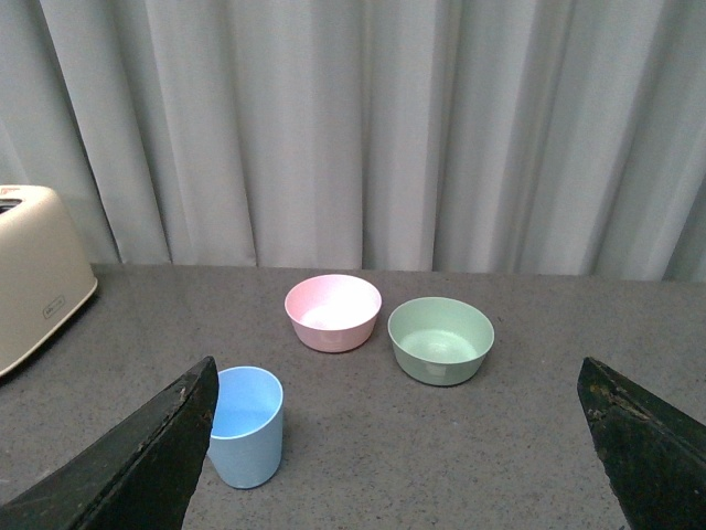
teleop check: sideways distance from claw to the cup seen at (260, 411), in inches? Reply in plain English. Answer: To line the gripper up with the cup seen at (260, 411), it needs to move 3.8 in to the left.
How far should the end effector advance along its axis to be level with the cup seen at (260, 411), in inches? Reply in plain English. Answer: Measured along the approach axis, the fingertips are short of the cup seen at (260, 411) by 8.4 in.
